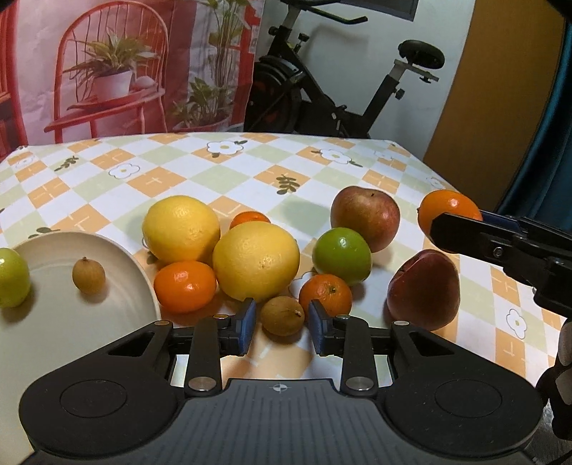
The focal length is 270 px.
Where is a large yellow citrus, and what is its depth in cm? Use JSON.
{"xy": [181, 228], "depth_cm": 17.9}
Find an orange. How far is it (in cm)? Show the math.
Position in the image: (183, 286)
Edge pixels: (179, 261), (192, 311)
Size in pixels = √((192 - 179)² + (311 - 261)²) = 52 px
Actual size ≈ 3.4 cm
Depth = focal length × actual size / size in pixels = 270 × 3.4 / 52 = 17.7 cm
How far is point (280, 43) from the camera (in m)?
1.061
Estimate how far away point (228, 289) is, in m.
0.171
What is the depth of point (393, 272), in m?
0.245
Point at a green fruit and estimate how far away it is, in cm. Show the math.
Position in the image: (342, 254)
Edge pixels: (316, 243), (371, 266)
Size in pixels = √((371 - 316)² + (266 - 243)²) = 60 px
Actual size ≈ 4.8 cm
Depth = focal length × actual size / size in pixels = 270 × 4.8 / 60 = 21.6 cm
